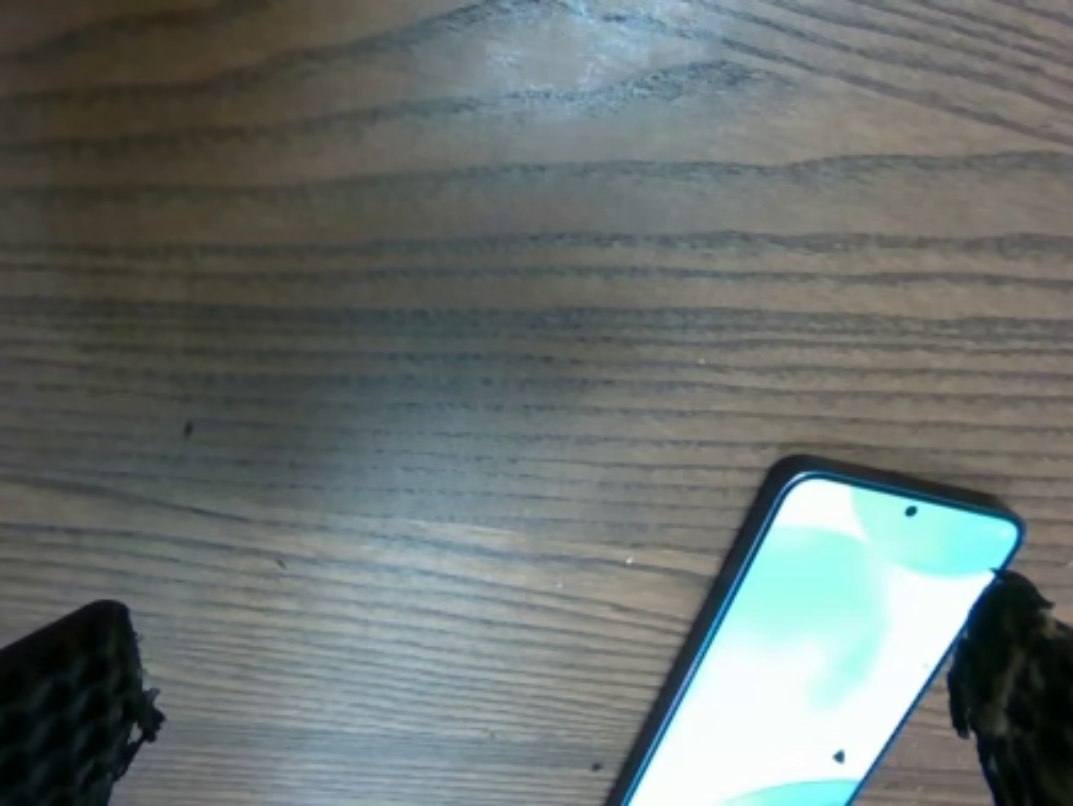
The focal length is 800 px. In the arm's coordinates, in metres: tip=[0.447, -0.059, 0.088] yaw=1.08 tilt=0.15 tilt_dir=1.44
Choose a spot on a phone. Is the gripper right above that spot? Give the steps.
Phone: at (872, 549)
Where the gripper would land: (464, 353)
Offset right in the image ≈ 0.106 m
Offset up in the image ≈ -0.057 m
Image right, in the arm's axes = (cos(yaw), sin(yaw)) = (cos(1.08), sin(1.08)) = (0.471, 0.882)
Image up, in the arm's axes = (-sin(yaw), cos(yaw)) = (-0.882, 0.471)
Move = offset right · image right + offset up · image up = 0.106 · (0.471, 0.882) + (-0.057) · (-0.882, 0.471) = (0.100, 0.067) m
Target = tip + move = (0.447, -0.059) + (0.100, 0.067) = (0.547, 0.008) m
Length of the move = √(0.100² + 0.067²) = 0.120 m
Lined up (within 0.02 m)? 0.120 ≥ 0.02, so no
